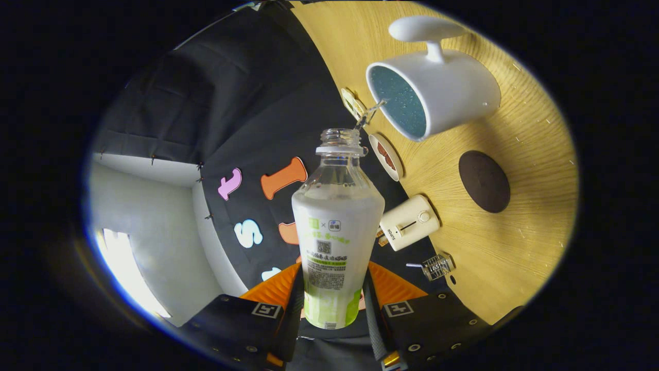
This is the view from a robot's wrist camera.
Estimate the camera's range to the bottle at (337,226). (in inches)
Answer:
3.4
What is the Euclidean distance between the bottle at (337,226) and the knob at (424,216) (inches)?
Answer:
14.3
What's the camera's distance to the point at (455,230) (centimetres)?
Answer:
29.9
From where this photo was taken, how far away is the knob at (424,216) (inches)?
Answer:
14.6
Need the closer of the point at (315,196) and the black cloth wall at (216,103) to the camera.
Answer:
point at (315,196)
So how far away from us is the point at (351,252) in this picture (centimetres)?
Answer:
9.4
